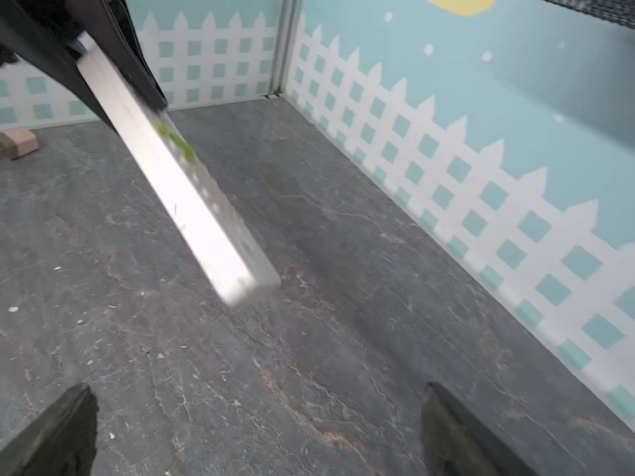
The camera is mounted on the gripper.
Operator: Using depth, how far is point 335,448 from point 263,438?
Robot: Looks like 0.067 meters.
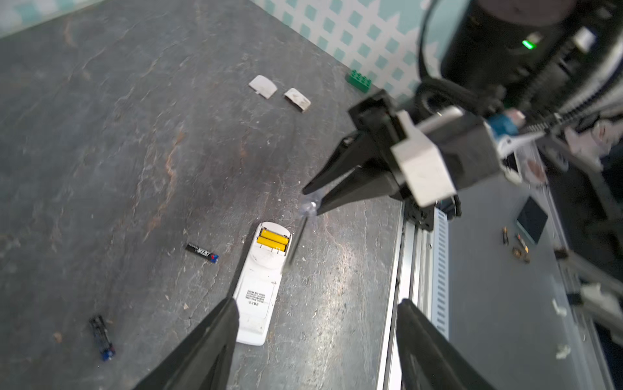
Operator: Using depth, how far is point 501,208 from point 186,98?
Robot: Looks like 0.812 meters.
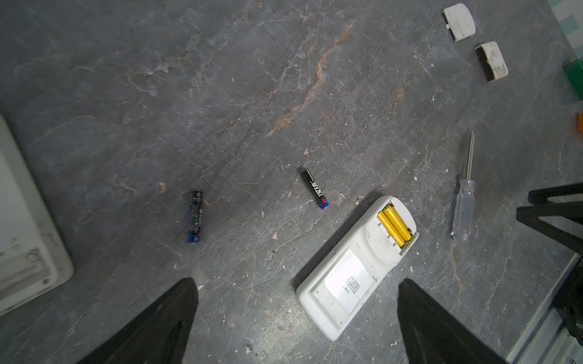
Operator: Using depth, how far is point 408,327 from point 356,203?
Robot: Looks like 0.151 meters.
